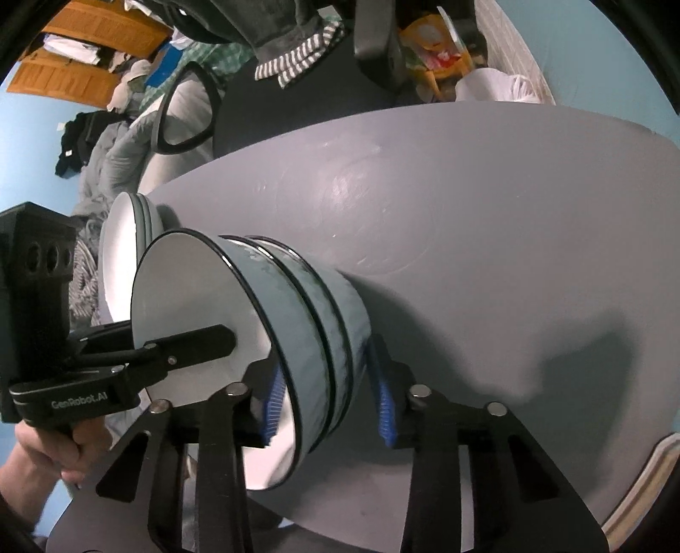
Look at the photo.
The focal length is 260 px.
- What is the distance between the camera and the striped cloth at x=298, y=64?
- 418 mm
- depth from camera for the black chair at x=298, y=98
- 432 mm
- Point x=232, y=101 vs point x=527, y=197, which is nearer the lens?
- point x=527, y=197
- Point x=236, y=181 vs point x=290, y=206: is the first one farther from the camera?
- yes
